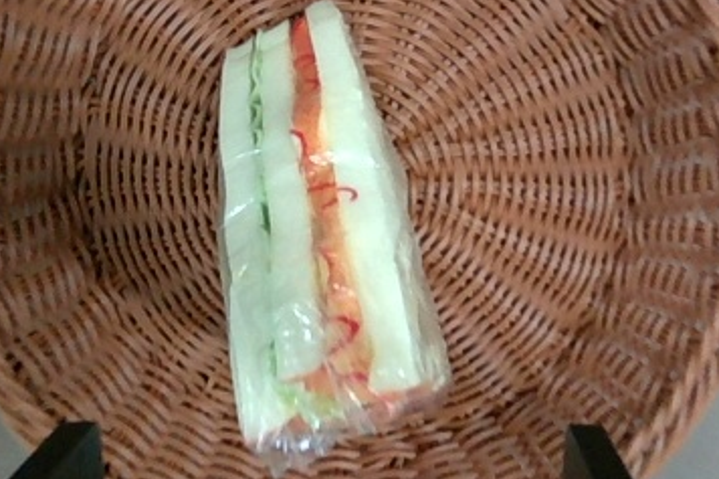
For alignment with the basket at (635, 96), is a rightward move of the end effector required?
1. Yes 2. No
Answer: 1
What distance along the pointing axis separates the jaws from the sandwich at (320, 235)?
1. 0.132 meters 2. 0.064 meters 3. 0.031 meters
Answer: 2
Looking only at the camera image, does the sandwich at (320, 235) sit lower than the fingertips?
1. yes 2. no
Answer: 2
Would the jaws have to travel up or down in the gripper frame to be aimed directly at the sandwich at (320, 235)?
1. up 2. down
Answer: 1
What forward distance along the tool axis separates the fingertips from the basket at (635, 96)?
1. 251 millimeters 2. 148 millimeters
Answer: 2
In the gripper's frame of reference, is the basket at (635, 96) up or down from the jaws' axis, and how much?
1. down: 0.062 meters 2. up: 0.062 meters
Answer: 2
